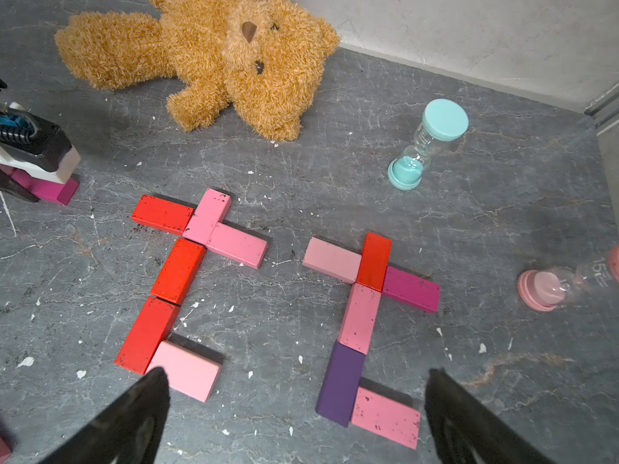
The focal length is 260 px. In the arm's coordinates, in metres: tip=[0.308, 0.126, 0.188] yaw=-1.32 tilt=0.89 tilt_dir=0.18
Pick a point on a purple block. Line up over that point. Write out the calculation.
Purple block: pixel (340, 381)
Spot straight below the gripper: (287, 365)
Gap right in the picture ≈ 0.050 m
Gap up in the picture ≈ -0.012 m
Picture right, in the arm's axes = (cos(yaw), sin(yaw)) = (cos(-1.32), sin(-1.32)) = (0.248, -0.969)
Picture up, in the arm's axes = (-sin(yaw), cos(yaw)) = (0.969, 0.248)
Move = gap right × picture right + gap up × picture up = 0.050 × (0.248, -0.969) + (-0.012) × (0.969, 0.248) = (0.001, -0.051) m
Goal = tip + move = (0.308, 0.126) + (0.001, -0.051) = (0.309, 0.075) m
Distance to move = √(0.001² + (-0.051)²) = 0.051 m
Lined up before the move (within 0.02 m)? 0.051 ≥ 0.02, so no
